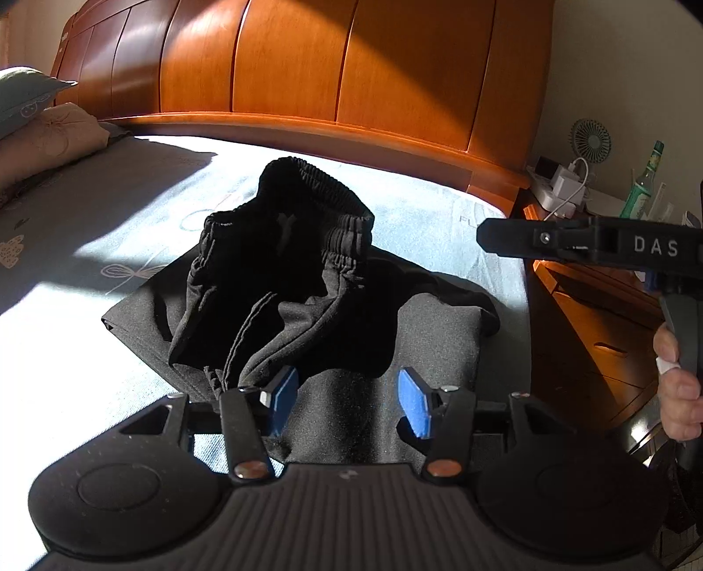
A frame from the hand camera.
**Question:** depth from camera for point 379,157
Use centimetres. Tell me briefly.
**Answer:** The camera sees point 379,157 at a depth of 60.8 centimetres.

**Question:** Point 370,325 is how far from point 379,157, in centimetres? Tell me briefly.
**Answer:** The 3D distance between point 379,157 and point 370,325 comes to 46.1 centimetres.

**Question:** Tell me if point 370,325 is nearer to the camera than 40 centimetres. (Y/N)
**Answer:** Y

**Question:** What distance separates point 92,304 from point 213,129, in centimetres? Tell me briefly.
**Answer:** Point 92,304 and point 213,129 are 58.3 centimetres apart.

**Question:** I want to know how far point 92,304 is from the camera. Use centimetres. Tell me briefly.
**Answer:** The z-distance from the camera to point 92,304 is 28.0 centimetres.

